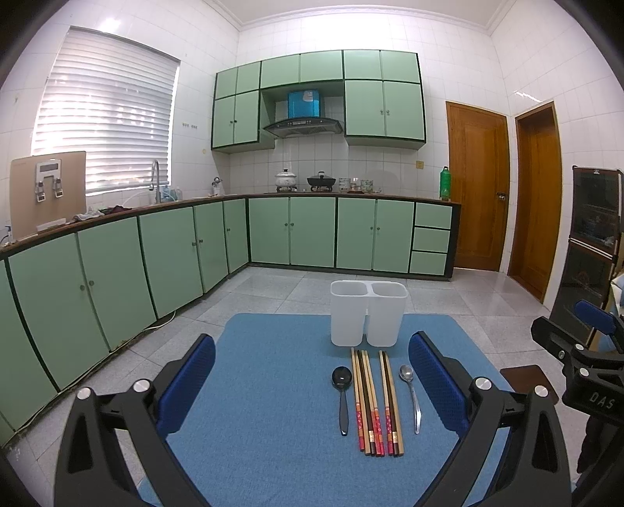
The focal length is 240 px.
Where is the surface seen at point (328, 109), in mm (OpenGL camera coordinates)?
(186, 1820, -2360)

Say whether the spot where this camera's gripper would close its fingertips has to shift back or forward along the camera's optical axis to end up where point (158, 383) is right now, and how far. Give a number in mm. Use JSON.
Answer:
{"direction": "back", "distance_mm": 63}

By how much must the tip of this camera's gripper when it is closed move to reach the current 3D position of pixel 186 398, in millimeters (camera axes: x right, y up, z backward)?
(-50, -19, 55)

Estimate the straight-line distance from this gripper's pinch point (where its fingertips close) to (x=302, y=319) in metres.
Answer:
0.464

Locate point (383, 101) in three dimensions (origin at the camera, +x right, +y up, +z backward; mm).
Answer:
(693, 1580, -1843)

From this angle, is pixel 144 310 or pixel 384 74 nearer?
pixel 144 310

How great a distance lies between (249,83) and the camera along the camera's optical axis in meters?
2.061

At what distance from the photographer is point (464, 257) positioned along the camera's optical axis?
2.516 meters

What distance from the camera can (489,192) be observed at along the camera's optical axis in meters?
2.196

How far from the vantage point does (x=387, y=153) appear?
2.397 meters

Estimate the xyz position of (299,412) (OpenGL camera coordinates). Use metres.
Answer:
(-0.019, -0.221, -0.312)

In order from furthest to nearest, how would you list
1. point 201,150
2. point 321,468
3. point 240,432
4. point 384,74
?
point 201,150 → point 384,74 → point 240,432 → point 321,468

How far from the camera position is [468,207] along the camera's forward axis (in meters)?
2.331

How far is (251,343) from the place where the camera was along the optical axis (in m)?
0.479

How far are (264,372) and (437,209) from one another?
2.126 metres

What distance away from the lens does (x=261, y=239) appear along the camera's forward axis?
249.1 centimetres

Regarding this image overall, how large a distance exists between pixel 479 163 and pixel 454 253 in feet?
4.072

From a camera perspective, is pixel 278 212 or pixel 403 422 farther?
pixel 278 212

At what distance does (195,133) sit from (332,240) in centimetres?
192.0

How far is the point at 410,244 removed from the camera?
7.000 ft

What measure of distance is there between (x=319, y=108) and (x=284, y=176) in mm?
859

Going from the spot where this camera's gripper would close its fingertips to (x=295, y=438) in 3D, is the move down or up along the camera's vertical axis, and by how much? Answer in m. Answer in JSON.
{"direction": "down", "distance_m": 0.202}

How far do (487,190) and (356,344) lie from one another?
2.849 meters

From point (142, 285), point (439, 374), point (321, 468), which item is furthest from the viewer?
point (142, 285)

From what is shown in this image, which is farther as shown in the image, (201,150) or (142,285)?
(201,150)

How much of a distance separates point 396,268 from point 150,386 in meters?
2.348

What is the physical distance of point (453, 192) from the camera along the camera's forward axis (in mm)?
2326
